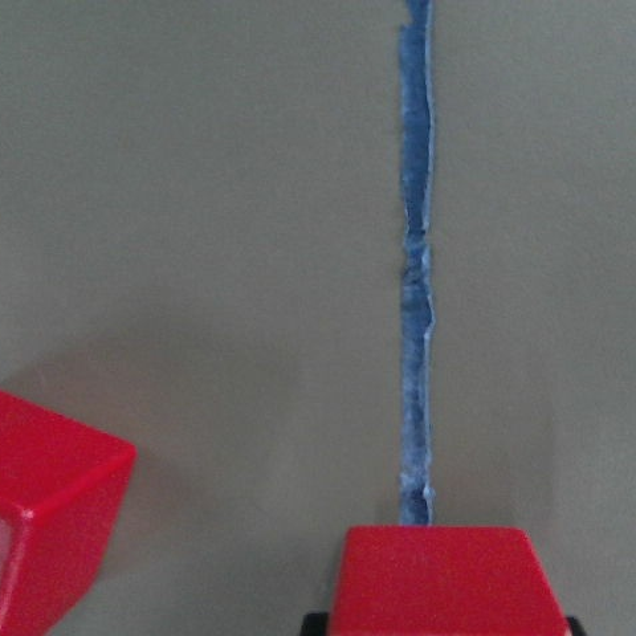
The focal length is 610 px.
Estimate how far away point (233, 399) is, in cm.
17.7
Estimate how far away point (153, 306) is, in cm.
17.6
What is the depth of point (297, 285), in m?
0.172
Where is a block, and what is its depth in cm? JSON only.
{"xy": [411, 579], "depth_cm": 13.6}
